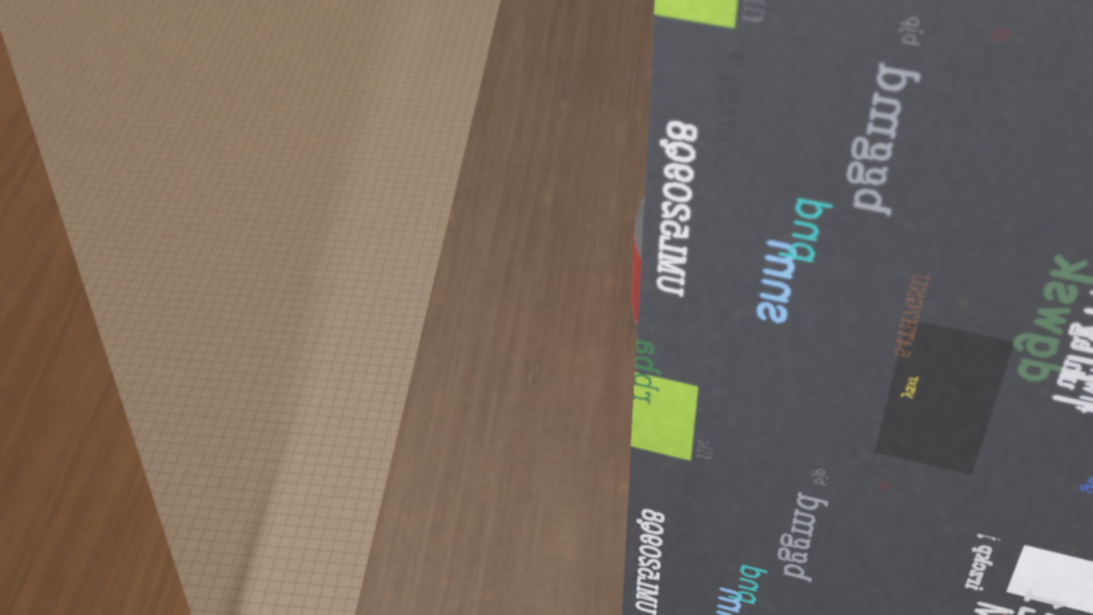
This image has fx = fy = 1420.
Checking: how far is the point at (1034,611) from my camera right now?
229 millimetres
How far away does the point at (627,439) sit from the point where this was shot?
387 millimetres
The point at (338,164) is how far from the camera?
1594 millimetres
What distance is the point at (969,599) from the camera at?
232 millimetres
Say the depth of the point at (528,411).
395 millimetres
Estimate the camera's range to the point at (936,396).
203 millimetres
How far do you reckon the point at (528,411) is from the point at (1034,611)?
187 millimetres
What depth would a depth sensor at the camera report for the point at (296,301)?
1436 millimetres
